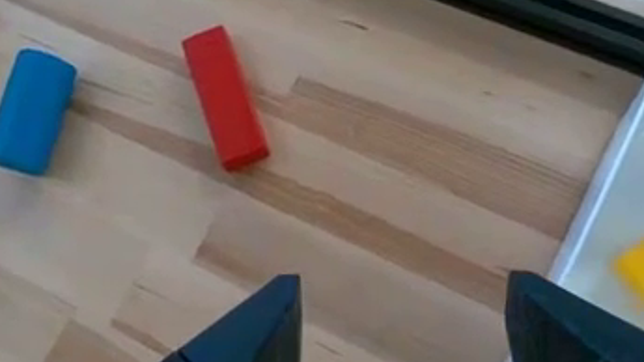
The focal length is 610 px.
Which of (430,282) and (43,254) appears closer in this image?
(430,282)

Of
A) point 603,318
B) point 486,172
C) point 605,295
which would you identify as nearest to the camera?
point 603,318

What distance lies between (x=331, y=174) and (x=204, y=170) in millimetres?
69

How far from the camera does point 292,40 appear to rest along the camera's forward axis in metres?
0.346

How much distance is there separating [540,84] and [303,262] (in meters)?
0.157

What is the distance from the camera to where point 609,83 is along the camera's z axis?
0.313m

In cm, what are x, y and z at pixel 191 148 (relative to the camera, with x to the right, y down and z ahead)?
(-7.1, -1.8, 33.6)

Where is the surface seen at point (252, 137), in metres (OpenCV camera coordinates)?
(-0.035, -0.022, 0.315)

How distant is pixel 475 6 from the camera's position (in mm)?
330

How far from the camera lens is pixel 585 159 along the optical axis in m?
0.304

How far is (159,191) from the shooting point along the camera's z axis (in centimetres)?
33.2

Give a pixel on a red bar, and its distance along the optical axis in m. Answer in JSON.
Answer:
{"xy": [224, 96], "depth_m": 0.323}

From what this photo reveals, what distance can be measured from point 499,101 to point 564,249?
0.085 m

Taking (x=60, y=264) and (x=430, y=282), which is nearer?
(x=430, y=282)

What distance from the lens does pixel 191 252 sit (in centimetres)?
32.0

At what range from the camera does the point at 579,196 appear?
0.300 metres

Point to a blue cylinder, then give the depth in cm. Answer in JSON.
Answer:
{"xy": [30, 109], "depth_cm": 32.6}

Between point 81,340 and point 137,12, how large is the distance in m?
0.190

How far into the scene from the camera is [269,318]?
0.279 ft
